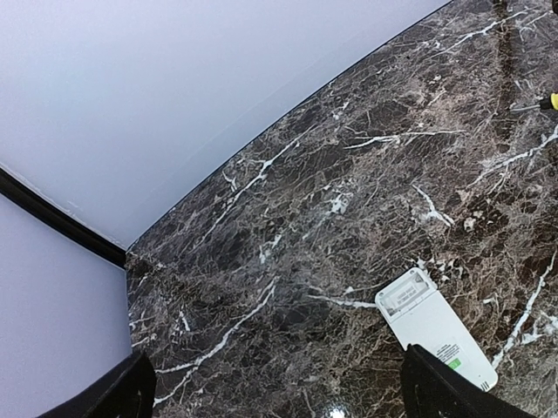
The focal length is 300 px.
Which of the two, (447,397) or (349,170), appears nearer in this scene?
(447,397)

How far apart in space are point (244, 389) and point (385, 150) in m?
0.341

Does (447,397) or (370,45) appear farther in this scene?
(370,45)

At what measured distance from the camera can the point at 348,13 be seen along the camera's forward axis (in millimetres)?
472

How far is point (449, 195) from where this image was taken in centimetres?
28.8

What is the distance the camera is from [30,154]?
1.383ft

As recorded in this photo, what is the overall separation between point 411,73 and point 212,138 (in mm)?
375

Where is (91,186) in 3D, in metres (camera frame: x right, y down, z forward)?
(-0.353, -0.046, 0.515)

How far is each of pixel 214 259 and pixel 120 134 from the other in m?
0.284

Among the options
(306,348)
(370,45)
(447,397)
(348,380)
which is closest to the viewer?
(447,397)

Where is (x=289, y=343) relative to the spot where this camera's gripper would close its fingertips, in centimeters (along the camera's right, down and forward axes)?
(1.6, 8.9, 20.7)

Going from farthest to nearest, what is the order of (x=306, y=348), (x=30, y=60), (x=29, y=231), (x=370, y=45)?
1. (x=370, y=45)
2. (x=29, y=231)
3. (x=30, y=60)
4. (x=306, y=348)

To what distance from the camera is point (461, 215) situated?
269 millimetres

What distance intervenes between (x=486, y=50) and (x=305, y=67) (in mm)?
333

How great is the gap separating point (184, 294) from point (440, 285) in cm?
34.5

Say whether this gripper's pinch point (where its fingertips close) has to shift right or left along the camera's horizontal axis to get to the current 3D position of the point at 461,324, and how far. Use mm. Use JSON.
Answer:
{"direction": "right", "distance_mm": 157}

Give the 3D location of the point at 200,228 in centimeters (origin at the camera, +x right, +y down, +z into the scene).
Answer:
(-11.7, 3.1, 48.7)

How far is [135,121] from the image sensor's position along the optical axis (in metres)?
0.475

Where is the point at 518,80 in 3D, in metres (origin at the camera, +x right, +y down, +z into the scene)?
(0.352, -0.185, 0.297)

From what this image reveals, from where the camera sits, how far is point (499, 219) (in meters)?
0.241

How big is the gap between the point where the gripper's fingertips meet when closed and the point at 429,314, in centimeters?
19.2

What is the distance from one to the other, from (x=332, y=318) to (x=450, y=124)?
0.283 m

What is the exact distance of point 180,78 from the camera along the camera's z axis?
459 mm

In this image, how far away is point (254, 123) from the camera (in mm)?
554

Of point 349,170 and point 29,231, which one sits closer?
point 349,170

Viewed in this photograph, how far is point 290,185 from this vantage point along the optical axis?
42.8cm

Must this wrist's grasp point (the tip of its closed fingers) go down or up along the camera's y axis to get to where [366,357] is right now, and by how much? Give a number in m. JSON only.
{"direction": "down", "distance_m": 0.085}
